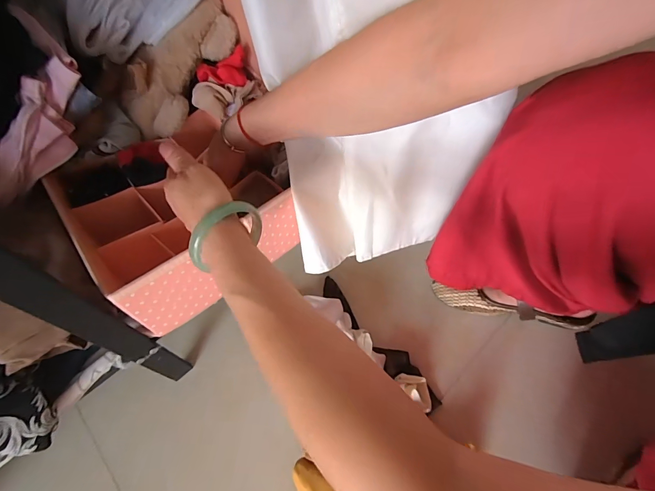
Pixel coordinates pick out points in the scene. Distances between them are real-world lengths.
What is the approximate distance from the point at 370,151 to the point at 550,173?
0.187m

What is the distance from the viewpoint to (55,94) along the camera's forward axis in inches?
15.01

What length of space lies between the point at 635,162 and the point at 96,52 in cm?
57.8

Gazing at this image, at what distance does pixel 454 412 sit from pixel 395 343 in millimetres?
126

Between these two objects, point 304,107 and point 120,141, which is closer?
point 304,107

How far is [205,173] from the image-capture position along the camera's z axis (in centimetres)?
29.4

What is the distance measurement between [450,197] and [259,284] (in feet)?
0.911

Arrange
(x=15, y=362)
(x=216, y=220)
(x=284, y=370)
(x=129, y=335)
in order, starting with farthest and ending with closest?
1. (x=129, y=335)
2. (x=15, y=362)
3. (x=216, y=220)
4. (x=284, y=370)

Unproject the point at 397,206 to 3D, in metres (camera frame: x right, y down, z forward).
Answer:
(0.085, -0.047, 0.415)

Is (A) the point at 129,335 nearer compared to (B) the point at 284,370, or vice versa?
(B) the point at 284,370

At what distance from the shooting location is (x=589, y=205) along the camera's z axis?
0.728 feet

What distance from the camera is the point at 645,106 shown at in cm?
19.2

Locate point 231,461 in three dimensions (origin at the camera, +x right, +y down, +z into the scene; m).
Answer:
(-0.151, 0.339, 0.541)

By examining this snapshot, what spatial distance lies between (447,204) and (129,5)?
1.558 ft

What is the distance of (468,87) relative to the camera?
233 mm

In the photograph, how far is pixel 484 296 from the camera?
0.542 m

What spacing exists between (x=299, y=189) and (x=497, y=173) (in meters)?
0.206

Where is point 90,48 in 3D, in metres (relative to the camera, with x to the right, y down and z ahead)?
(-0.306, -0.255, 0.445)

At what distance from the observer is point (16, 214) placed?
0.376 m

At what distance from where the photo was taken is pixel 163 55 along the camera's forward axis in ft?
1.524

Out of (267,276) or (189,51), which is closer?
(267,276)

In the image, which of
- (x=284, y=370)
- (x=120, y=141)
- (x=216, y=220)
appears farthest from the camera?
(x=120, y=141)

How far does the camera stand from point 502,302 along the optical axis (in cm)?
53.3
